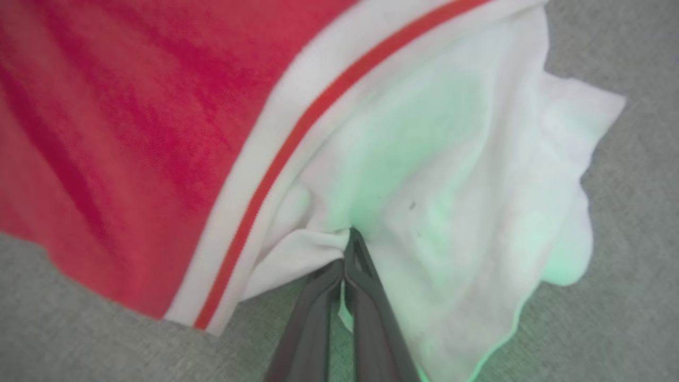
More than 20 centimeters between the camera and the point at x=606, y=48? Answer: No
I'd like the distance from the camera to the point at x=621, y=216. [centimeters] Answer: I'd say 9 centimeters.
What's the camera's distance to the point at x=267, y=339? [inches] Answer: Estimated at 3 inches.
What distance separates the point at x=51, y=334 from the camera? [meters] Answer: Roughly 0.08 meters.
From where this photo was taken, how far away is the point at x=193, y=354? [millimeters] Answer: Somewhere near 82 millimeters.
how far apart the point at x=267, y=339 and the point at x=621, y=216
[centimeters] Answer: About 14 centimeters.
